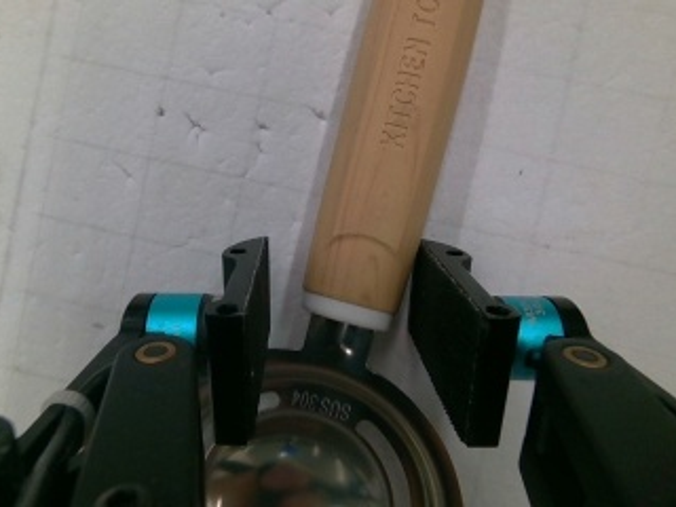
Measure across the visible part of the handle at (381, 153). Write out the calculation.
True span ≈ 2.2 cm
Opposite edges: (336, 142), (439, 168)
Span in pixels = √((439 - 336)² + (168 - 142)²) = 106 px
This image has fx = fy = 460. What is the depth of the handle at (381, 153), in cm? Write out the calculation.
Depth = focal length · true span / span in pixels = 460 · 2.2 / 106 = 9.5 cm
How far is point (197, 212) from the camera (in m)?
0.112
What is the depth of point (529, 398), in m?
0.098
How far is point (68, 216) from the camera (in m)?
0.113
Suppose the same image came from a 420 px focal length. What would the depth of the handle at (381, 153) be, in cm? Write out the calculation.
Depth = focal length · true span / span in pixels = 420 · 2.2 / 106 = 8.7 cm
